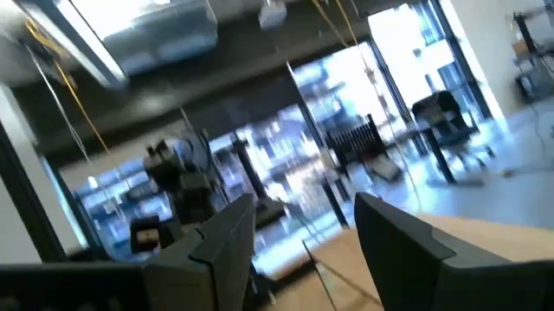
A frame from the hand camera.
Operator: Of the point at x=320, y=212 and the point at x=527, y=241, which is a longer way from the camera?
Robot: point at x=320, y=212
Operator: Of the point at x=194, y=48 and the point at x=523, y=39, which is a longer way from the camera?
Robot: point at x=194, y=48
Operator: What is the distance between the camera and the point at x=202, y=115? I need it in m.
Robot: 3.65
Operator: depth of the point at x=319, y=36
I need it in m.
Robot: 3.90
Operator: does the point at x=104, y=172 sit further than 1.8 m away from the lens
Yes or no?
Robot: yes
